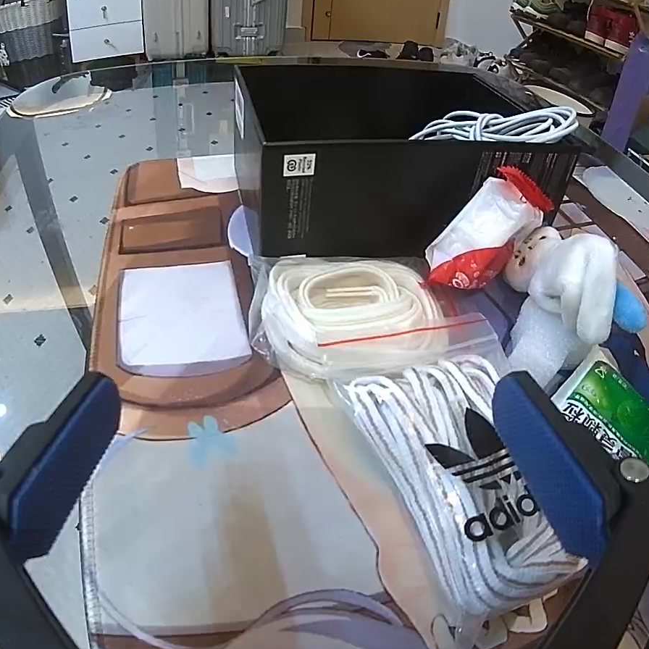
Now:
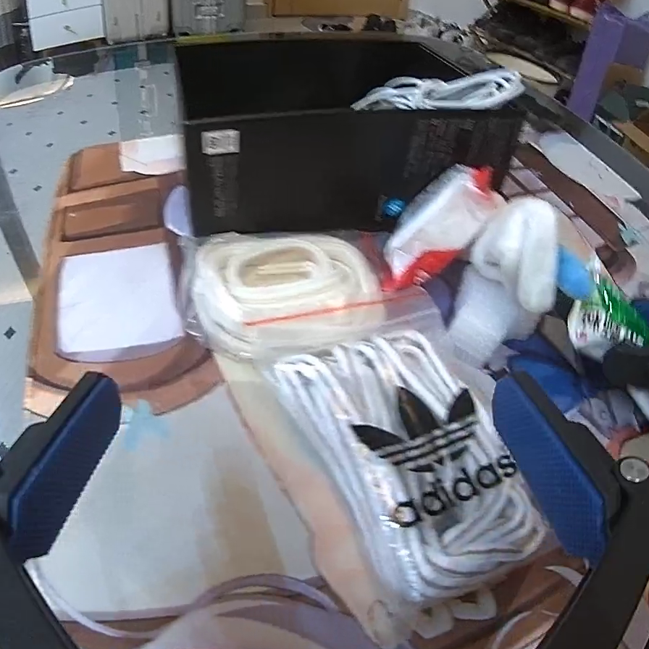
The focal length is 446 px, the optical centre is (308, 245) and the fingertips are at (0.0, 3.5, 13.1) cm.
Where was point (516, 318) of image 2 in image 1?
[572, 349]
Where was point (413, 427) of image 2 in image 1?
[480, 447]
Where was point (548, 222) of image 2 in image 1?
[608, 257]
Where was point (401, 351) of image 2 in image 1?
[468, 375]
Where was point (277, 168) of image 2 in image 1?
[347, 194]
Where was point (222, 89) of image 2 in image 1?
[291, 113]
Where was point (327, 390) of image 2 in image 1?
[399, 411]
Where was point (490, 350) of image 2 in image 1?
[547, 379]
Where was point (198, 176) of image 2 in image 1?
[273, 198]
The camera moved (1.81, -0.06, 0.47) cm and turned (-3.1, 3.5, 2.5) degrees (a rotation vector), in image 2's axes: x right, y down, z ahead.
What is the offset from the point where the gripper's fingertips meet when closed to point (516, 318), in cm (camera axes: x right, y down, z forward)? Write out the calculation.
In image 1: (572, 349)
Lens distortion: too large to triangulate
Estimated depth ≈ 16.5 cm
Right of the camera ≈ 8.4 cm
Down from the camera ≈ 2.9 cm
Offset = (right, down, depth) - fingertips = (8.4, 2.9, 16.5) - (0.0, 3.5, 13.1) = (8.4, -0.6, 3.4) cm
Between the fingers? no
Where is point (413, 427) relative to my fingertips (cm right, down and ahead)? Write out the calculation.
In image 1: (480, 447)
Lens distortion: too large to triangulate
Estimated depth ≈ 12.7 cm
Right of the camera ≈ 3.2 cm
Down from the camera ≈ 5.6 cm
Offset = (right, down, depth) - fingertips = (3.2, 5.6, 12.7) - (0.0, 3.5, 13.1) = (3.2, 2.1, -0.4) cm
Between the fingers? no
